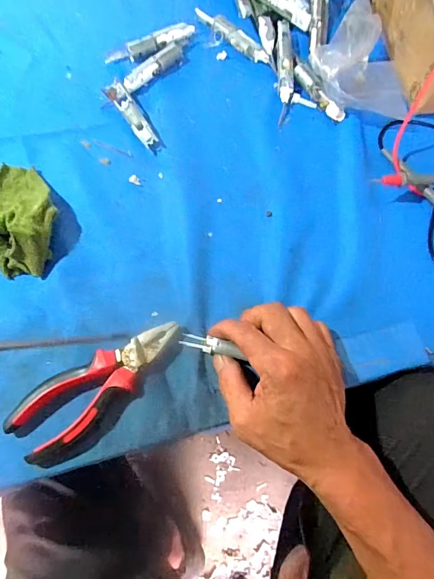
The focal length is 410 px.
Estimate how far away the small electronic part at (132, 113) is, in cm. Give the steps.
Edges: (110, 85), (158, 149)
True size ≈ 9.2 cm
Size in pixels = √((158 − 110)² + (149 − 85)²) = 80 px
Depth = focal length × true size ÷ size in pixels = 410 × 9.2 ÷ 80 = 47.1 cm
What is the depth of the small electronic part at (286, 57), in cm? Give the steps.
Edges: (284, 20), (286, 104)
True size ≈ 10.3 cm
Size in pixels = √((286 − 284)² + (104 − 20)²) = 84 px
Depth = focal length × true size ÷ size in pixels = 410 × 10.3 ÷ 84 = 50.3 cm
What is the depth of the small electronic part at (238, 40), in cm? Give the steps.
Edges: (195, 8), (271, 64)
True size ≈ 12.0 cm
Size in pixels = √((271 − 195)² + (64 − 8)²) = 94 px
Depth = focal length × true size ÷ size in pixels = 410 × 12.0 ÷ 94 = 52.3 cm
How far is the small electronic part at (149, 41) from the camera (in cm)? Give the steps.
Edges: (105, 63), (195, 27)
True size ≈ 12.2 cm
Size in pixels = √((195 − 105)² + (63 − 27)²) = 97 px
Depth = focal length × true size ÷ size in pixels = 410 × 12.2 ÷ 97 = 51.6 cm
